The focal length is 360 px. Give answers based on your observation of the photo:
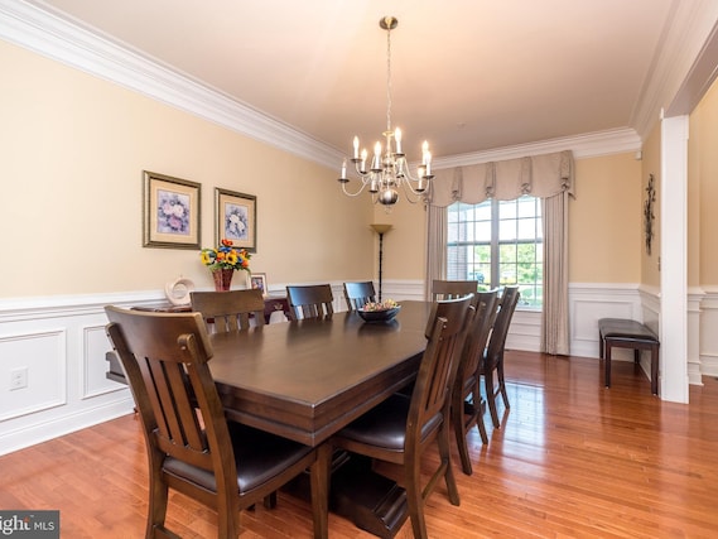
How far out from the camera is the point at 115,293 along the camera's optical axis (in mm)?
2778

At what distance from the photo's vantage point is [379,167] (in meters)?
2.37

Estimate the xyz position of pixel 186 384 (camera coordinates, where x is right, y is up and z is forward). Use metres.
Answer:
(-0.54, -0.36, 1.17)

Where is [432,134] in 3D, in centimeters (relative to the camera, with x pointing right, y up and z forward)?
(88, 160, 425)

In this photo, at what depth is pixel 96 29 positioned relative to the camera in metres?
2.50

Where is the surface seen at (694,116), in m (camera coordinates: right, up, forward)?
(3.08, 1.40, 3.16)

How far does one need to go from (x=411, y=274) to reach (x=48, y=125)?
4342 mm

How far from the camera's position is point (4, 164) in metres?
2.29

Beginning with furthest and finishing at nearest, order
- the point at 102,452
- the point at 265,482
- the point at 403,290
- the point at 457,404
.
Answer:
the point at 403,290, the point at 102,452, the point at 457,404, the point at 265,482

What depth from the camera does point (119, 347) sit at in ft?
3.97

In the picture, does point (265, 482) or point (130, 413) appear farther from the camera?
point (130, 413)

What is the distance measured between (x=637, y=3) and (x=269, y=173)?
131 inches

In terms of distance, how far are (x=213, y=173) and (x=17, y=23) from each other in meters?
1.49

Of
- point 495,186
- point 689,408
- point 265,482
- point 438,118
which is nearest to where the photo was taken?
point 265,482

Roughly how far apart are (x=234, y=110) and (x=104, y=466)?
3.02 meters

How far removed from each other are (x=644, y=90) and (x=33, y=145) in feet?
15.5

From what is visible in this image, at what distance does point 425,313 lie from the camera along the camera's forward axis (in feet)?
8.99

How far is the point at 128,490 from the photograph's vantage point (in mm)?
1871

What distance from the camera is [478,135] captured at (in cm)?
425

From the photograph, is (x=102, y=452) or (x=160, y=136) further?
(x=160, y=136)

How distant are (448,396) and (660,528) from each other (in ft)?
3.34

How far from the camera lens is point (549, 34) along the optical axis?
7.87 ft

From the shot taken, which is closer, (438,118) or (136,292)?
(136,292)
